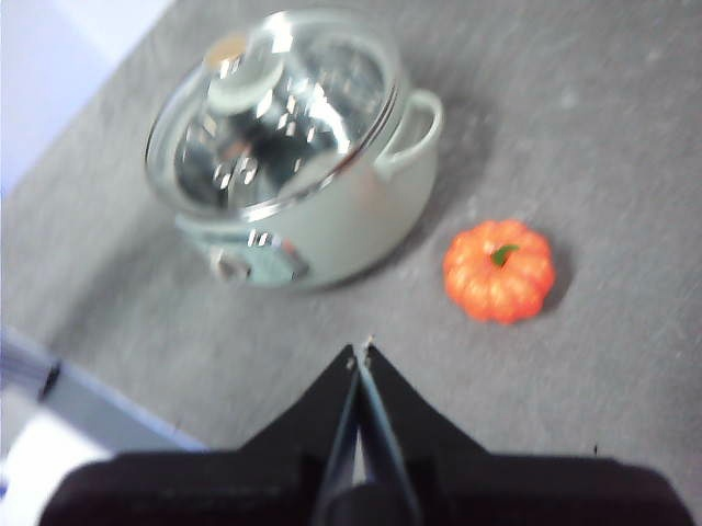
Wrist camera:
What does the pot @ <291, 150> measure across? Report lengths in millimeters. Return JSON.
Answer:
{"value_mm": 220}
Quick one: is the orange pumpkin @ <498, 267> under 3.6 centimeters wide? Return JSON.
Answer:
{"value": false}
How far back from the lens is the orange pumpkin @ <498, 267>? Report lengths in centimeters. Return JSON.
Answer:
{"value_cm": 36.2}
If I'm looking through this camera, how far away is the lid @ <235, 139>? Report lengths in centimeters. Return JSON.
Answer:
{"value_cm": 51.9}
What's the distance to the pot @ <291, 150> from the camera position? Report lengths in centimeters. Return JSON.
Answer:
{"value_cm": 54.2}
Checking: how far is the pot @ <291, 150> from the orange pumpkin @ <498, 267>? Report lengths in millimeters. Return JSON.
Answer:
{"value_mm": 282}
